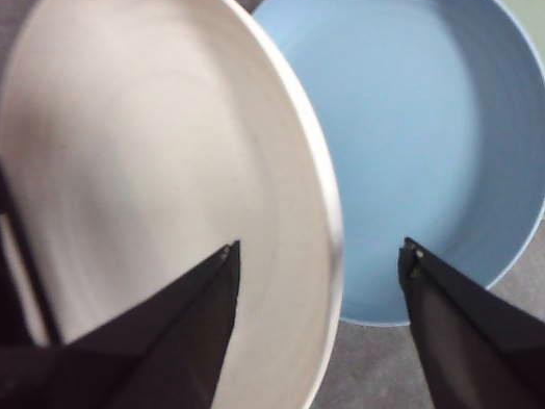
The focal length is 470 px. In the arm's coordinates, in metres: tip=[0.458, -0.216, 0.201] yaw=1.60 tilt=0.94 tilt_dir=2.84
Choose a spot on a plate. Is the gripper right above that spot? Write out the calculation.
Plate: pixel (158, 139)
Going straight down, the gripper lands at: (262, 297)
Offset right in the image ~ -0.045 m
Offset up in the image ~ 0.072 m
Image right, in the arm's axes = (cos(yaw), sin(yaw)) = (cos(1.60), sin(1.60)) = (-0.029, 1.000)
Image up, in the arm's axes = (-sin(yaw), cos(yaw)) = (-1.000, -0.029)
Move = offset right * image right + offset up * image up = -0.045 * (-0.029, 1.000) + 0.072 * (-1.000, -0.029) = (-0.071, -0.047) m
New position = tip + move = (0.458, -0.216) + (-0.071, -0.047) = (0.387, -0.263) m
Length of the move = sqrt((-0.071)**2 + (-0.047)**2) = 0.085 m
Lined up (within 0.02 m)? 0.085 >= 0.02, so no
